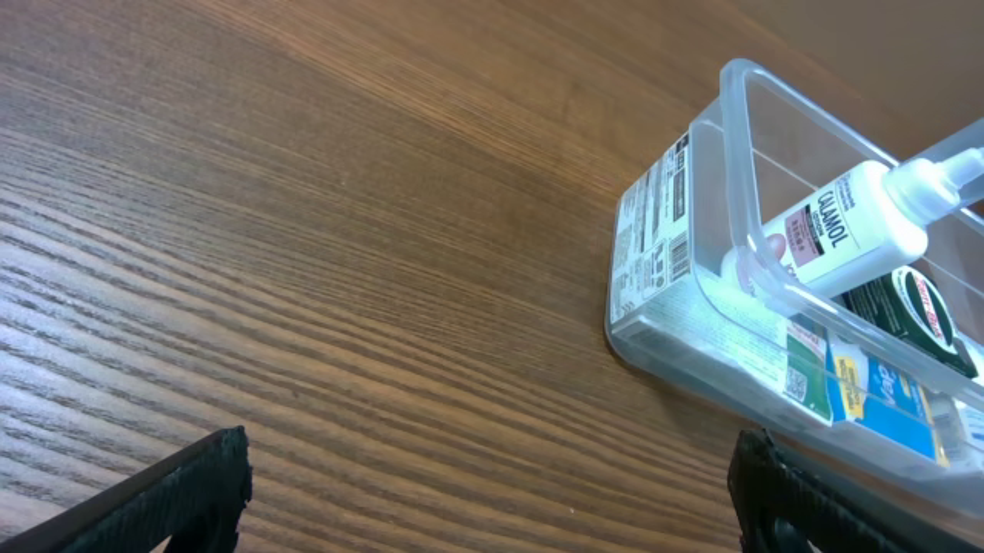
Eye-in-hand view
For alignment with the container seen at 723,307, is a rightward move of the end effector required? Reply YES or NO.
YES

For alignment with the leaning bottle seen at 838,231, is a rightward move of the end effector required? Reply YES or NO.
YES

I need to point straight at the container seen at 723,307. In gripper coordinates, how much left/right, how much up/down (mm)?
It's 102 mm to the right and 37 mm down in the gripper's frame.

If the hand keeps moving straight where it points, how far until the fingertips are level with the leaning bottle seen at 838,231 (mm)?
153 mm along the approach axis.

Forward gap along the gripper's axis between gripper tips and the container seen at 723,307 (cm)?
12.1 cm more.

